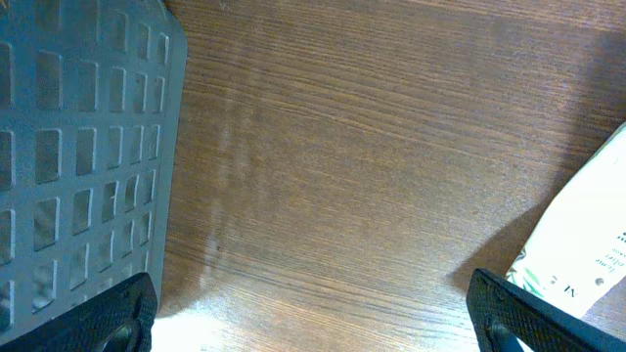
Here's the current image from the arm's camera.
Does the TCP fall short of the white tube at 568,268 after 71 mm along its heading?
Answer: yep
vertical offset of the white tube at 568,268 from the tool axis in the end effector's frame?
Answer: down: 105 mm
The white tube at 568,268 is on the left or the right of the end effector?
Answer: right
